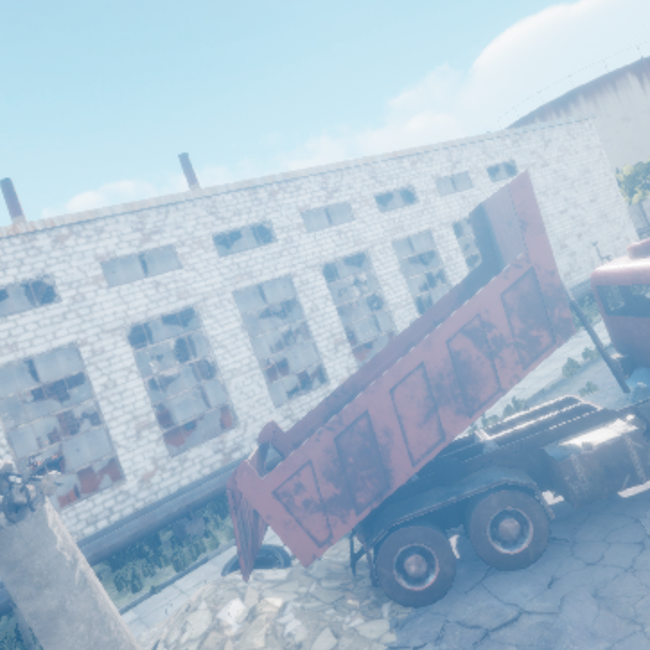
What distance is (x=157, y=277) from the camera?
2242 cm

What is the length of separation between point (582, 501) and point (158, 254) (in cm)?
2899

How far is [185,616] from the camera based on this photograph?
401 inches

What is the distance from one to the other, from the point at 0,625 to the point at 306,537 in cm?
1241

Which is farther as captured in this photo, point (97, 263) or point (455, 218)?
point (455, 218)

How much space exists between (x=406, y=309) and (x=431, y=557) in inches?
772

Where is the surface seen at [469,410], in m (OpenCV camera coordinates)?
(2.26, 1.29, 8.93)

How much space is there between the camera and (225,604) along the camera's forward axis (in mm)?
10010

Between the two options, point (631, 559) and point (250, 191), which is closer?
point (631, 559)

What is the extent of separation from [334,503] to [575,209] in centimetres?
3417

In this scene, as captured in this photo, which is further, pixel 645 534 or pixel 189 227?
pixel 189 227

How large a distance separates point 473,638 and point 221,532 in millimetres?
10413

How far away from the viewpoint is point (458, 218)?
31285mm

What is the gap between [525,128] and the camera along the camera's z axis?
35.4m

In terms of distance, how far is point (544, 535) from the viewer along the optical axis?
912cm

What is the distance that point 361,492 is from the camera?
9.06 metres

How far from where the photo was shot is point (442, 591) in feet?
30.3

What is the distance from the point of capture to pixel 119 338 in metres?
21.4

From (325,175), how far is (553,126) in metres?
19.6

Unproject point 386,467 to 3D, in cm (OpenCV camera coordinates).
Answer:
(98, 215, 900)

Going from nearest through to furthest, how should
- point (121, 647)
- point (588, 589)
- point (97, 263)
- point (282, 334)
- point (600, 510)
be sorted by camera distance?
point (121, 647)
point (588, 589)
point (600, 510)
point (97, 263)
point (282, 334)

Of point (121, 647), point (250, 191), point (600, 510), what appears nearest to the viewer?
point (121, 647)

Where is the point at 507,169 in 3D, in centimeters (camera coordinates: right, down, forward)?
(1197, -1022, 3625)
